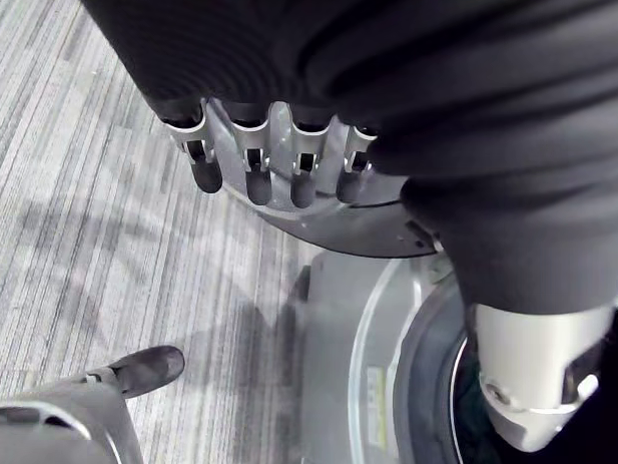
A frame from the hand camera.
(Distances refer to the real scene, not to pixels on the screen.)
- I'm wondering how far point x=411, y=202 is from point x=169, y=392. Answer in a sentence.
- I get 592 mm.
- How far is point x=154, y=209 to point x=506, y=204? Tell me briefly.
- roughly 651 mm
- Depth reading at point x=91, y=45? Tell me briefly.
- Maybe 690 mm.
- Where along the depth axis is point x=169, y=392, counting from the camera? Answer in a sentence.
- The camera is 525 mm from point x=169, y=392.
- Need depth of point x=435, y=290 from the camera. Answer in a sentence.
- The depth is 321 mm.
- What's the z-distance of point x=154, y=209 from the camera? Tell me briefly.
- Depth: 612 mm.
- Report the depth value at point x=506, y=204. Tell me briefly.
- 61 mm, roughly.
